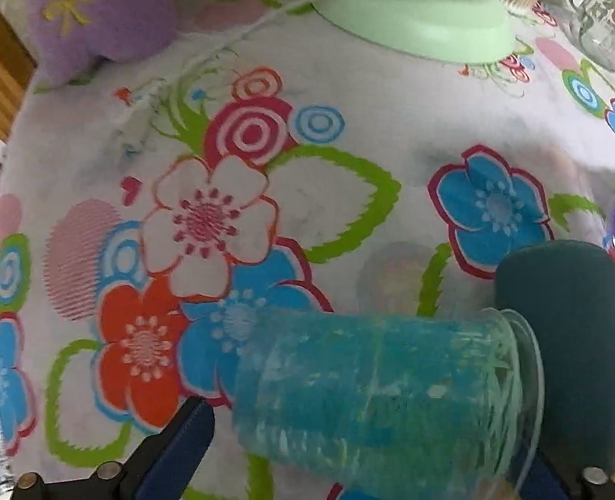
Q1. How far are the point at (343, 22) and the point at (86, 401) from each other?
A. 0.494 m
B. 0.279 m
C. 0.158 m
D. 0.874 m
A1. B. 0.279 m

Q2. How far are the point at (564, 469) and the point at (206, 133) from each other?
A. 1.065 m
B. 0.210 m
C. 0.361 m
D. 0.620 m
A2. B. 0.210 m

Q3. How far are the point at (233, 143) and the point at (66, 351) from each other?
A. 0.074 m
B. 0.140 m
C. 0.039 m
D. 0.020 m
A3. B. 0.140 m

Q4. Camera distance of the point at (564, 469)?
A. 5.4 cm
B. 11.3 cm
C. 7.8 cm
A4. A. 5.4 cm

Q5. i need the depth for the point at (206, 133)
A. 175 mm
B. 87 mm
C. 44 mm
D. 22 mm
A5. A. 175 mm

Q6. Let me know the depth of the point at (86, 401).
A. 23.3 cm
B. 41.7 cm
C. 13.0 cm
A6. C. 13.0 cm

